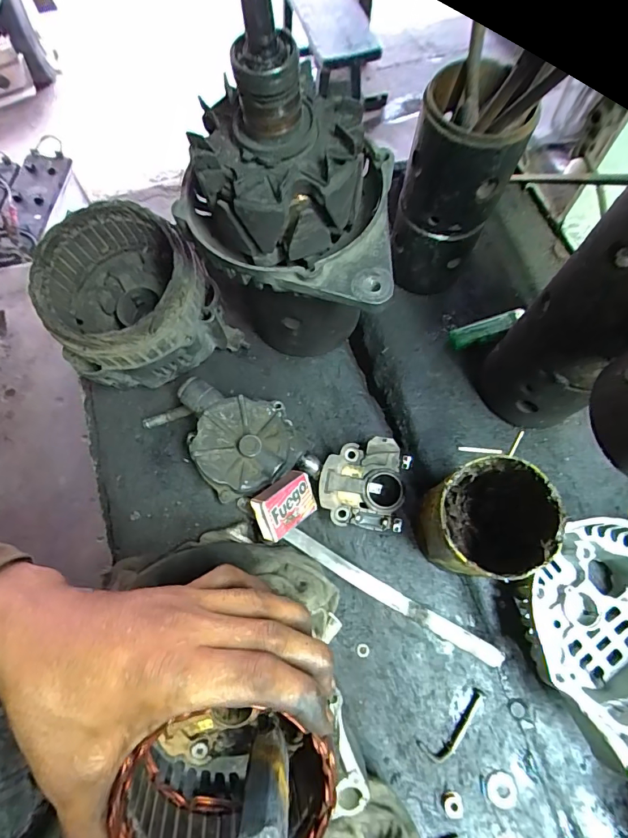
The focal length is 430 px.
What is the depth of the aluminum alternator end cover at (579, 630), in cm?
30.5
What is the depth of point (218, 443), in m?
0.352
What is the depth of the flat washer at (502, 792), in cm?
30.4
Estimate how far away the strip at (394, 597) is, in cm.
35.1
